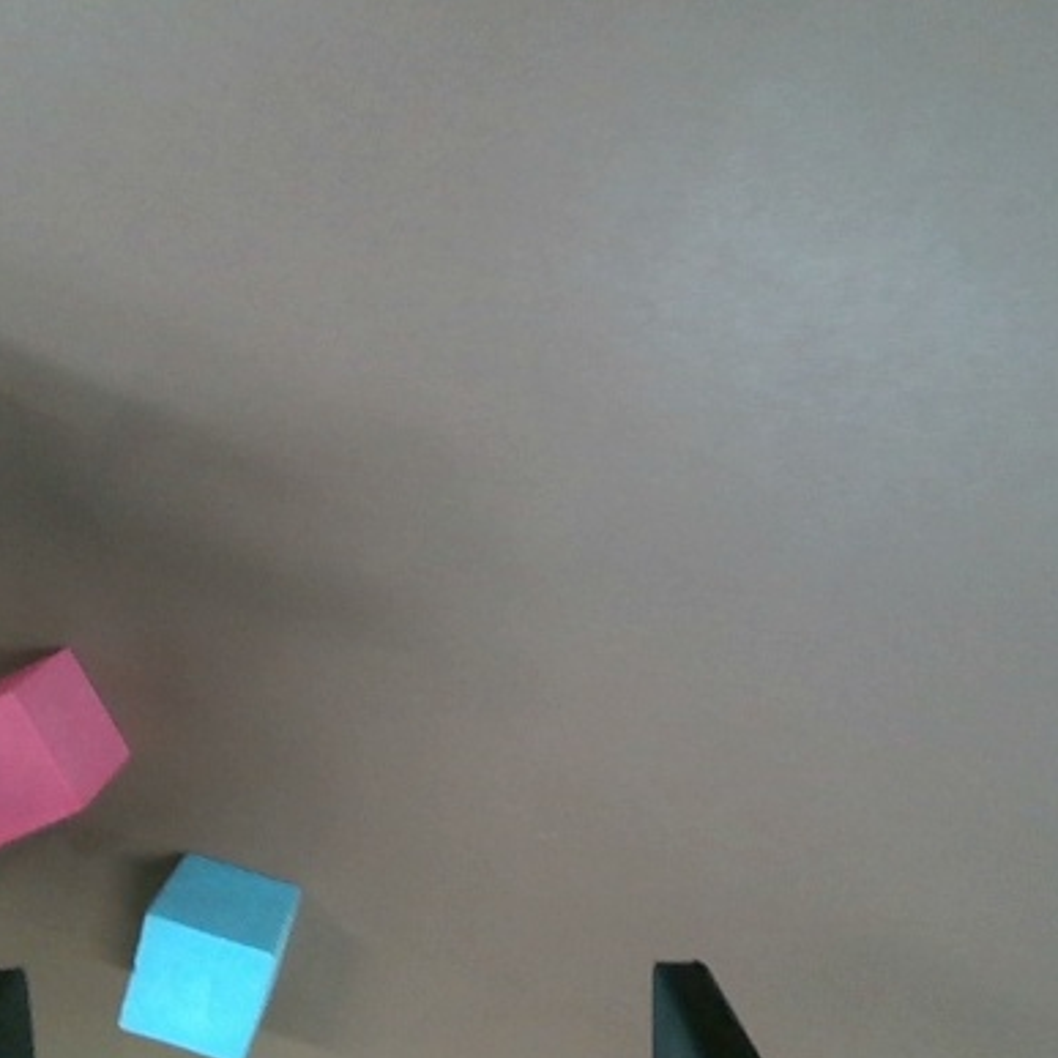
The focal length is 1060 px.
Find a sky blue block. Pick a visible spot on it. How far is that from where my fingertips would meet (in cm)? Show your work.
Where the fingertips would meet: pixel (343, 977), depth ≈ 16.4 cm
Sky blue block: pixel (209, 958), depth ≈ 45.8 cm
Ahead = object depth − fingertip depth = 45.8 − 16.4 = 29.4 cm
Right of the fingertips ≈ -7.8 cm
Down from the fingertips ≈ 9.9 cm
Straight-line distance = √(ahead² + right² + down²) = √(29.4² + (-7.8)² + 9.9²) = 32.0 cm
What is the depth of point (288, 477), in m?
0.46
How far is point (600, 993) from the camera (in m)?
0.51
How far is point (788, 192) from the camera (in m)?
0.41
